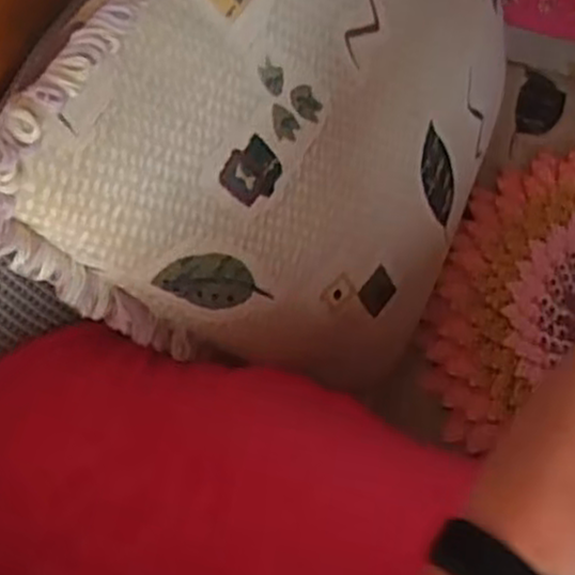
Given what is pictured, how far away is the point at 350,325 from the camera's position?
0.692 metres

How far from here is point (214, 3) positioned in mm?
503

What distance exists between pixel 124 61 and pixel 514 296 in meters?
0.514

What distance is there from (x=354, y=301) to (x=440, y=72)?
0.220 m

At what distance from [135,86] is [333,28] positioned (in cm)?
18.8

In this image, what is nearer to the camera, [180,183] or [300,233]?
[180,183]

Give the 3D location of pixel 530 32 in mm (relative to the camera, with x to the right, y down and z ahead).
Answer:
(283, -295, 916)

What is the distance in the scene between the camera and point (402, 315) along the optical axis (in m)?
0.748

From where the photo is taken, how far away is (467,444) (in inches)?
31.10

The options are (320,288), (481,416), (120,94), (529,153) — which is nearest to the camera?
(120,94)

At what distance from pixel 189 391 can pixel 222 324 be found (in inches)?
2.08

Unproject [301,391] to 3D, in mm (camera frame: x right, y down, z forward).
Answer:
(11, 79, 663)

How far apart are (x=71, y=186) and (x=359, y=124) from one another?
0.264m

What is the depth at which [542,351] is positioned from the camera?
806 millimetres

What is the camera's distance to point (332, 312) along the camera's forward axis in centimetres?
66.8

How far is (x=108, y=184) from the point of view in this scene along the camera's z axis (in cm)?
46.7

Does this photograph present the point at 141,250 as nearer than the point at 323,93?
Yes

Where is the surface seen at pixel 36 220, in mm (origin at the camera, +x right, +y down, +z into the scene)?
(-141, -38, 455)

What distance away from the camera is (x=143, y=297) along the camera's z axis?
0.557 metres

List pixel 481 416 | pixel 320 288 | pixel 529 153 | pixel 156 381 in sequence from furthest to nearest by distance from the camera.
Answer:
pixel 529 153
pixel 481 416
pixel 320 288
pixel 156 381

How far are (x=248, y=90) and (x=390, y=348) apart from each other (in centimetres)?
30.7

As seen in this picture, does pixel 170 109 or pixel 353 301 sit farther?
pixel 353 301

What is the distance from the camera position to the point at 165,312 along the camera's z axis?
22.69 inches
